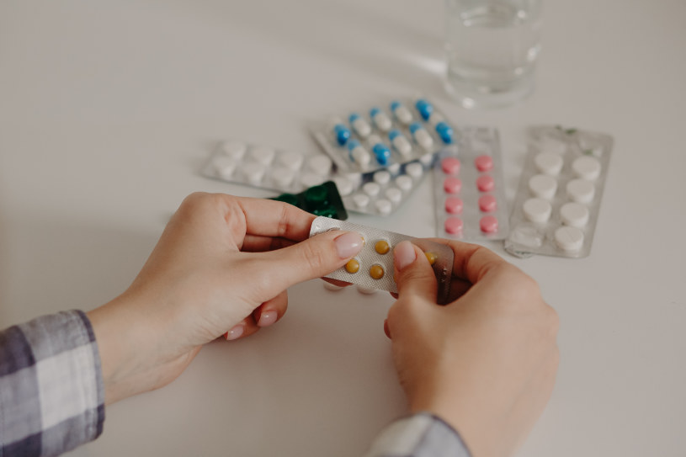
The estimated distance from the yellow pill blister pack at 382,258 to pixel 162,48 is 302 millimetres.
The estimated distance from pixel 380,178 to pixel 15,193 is 233 millimetres.
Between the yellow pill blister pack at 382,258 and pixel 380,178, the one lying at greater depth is pixel 380,178.
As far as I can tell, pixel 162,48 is 804 millimetres from the camera.
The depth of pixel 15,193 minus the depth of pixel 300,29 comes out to -128 millimetres.
